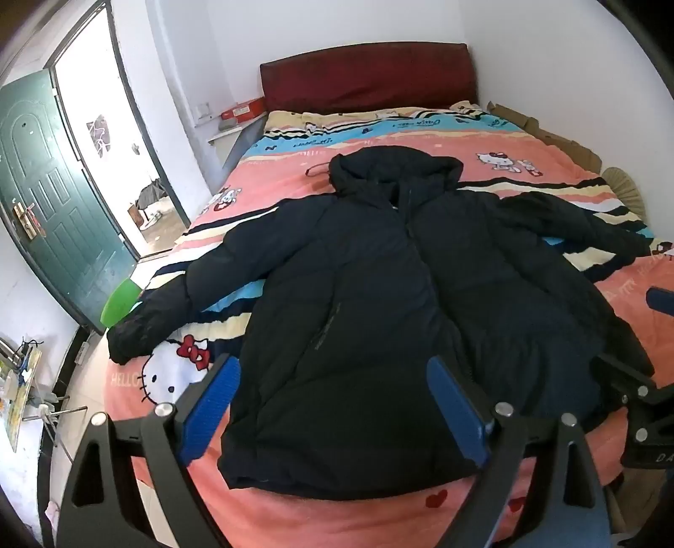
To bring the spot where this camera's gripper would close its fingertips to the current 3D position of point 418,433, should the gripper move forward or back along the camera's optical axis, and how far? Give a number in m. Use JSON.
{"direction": "forward", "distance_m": 0.046}

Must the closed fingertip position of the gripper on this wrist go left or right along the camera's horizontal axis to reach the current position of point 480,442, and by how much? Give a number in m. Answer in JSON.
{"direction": "right", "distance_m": 0.044}

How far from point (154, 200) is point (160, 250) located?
68.9cm

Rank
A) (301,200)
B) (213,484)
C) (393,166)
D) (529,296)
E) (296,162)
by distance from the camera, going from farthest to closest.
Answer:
(296,162), (393,166), (301,200), (529,296), (213,484)

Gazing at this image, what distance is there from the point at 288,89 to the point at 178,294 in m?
1.606

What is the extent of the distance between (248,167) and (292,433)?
1112 mm

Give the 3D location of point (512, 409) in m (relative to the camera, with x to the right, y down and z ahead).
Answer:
(0.059, 0.042, 0.063)

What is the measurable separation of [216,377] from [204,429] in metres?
0.022

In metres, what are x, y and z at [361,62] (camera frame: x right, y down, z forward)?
(0.177, -1.422, 1.203)

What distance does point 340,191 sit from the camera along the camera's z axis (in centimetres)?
57.4

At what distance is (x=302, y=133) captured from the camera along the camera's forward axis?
4.161ft

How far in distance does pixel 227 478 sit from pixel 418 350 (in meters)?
0.228

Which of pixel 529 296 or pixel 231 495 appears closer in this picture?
pixel 231 495

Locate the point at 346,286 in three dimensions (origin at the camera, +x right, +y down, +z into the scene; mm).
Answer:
(17, 4, 351)

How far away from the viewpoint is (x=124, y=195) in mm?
2079

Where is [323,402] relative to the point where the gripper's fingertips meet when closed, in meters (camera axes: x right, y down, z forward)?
(-0.009, 0.072, 0.086)

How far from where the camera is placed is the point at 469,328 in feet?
0.825

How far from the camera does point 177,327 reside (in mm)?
400

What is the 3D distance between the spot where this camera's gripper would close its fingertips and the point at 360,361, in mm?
122

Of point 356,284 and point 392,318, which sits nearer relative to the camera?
point 392,318

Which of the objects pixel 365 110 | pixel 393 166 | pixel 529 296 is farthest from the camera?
pixel 365 110

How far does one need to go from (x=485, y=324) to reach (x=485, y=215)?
1.029 ft

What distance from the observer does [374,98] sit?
1357 mm

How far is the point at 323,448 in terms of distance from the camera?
0.604ft

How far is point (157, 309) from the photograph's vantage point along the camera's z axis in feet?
1.316

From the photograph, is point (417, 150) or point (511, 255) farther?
point (417, 150)

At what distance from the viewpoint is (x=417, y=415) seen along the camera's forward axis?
0.187 m
